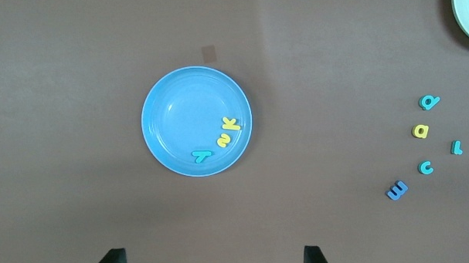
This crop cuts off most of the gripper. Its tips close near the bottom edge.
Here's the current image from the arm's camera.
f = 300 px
In gripper coordinates, how is the blue plate located at [192, 134] offset from the fingertips, in mm? Use signs: + is left and up and forward.
Answer:
[70, 37, 398]
